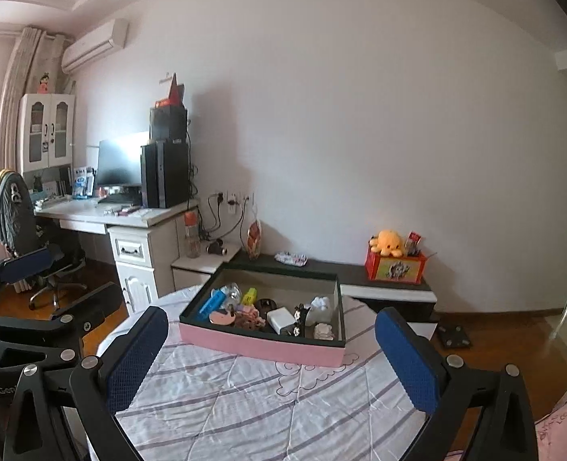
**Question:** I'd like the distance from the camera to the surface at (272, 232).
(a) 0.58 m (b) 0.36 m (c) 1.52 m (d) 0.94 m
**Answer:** (c) 1.52 m

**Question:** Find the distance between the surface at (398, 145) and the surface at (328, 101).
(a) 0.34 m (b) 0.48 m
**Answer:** (b) 0.48 m

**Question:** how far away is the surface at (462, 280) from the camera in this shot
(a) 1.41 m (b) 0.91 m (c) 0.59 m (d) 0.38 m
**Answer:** (a) 1.41 m

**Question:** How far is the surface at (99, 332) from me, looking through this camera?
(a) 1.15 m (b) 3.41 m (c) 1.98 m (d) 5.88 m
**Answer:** (a) 1.15 m

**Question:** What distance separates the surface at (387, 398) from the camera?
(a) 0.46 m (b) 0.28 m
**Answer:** (b) 0.28 m

